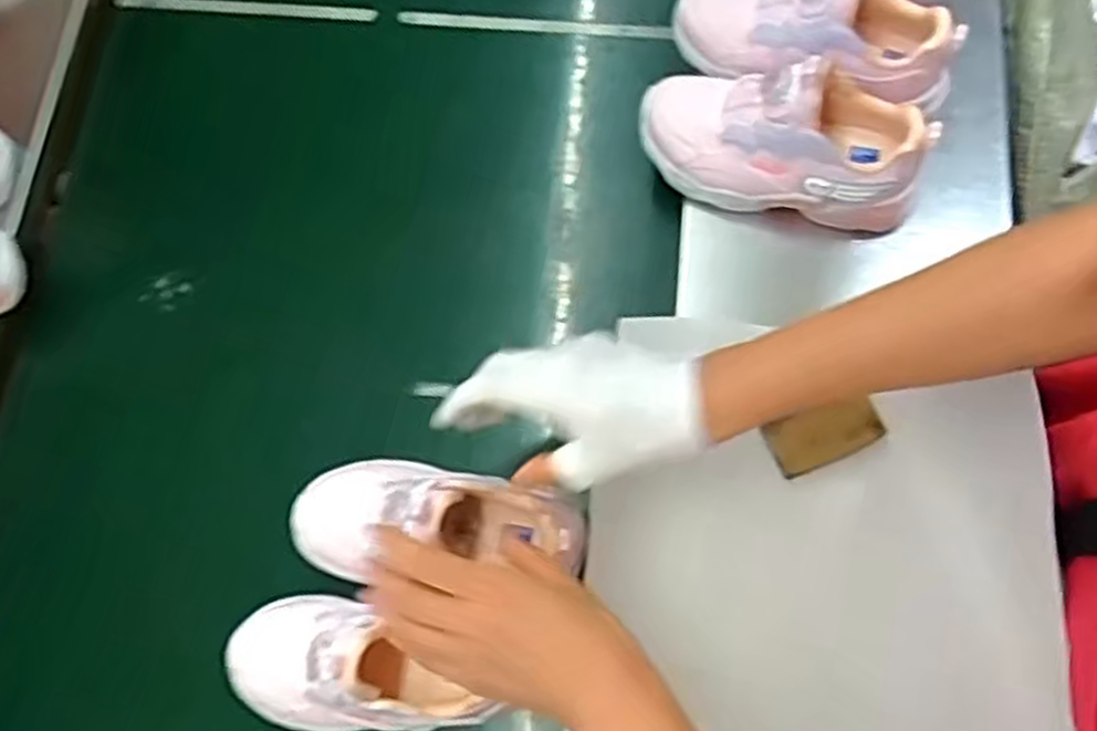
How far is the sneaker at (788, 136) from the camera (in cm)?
60.3
